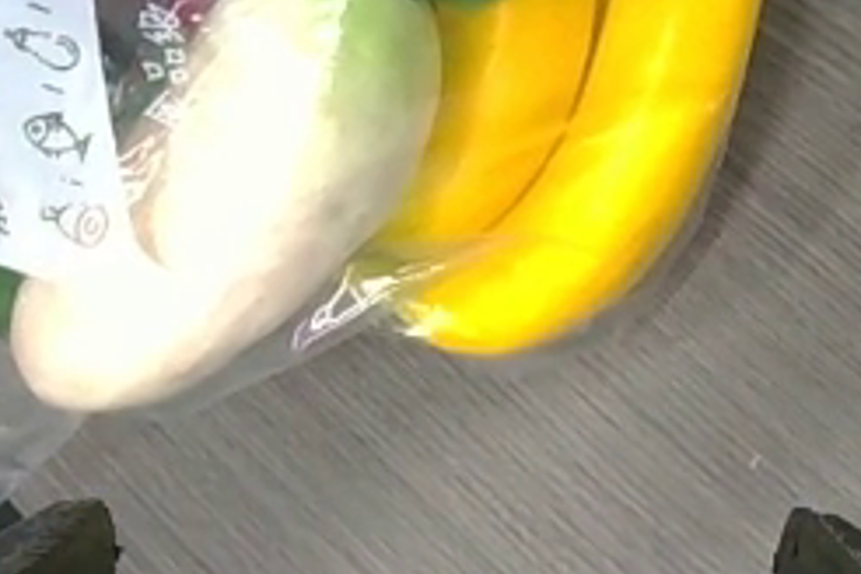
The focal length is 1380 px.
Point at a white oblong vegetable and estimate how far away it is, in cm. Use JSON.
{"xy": [299, 131], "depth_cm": 27.3}
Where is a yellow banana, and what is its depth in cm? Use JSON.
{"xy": [603, 215], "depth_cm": 30.7}
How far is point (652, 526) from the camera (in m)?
0.367
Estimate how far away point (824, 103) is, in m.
0.350
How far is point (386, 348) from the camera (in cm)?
39.8
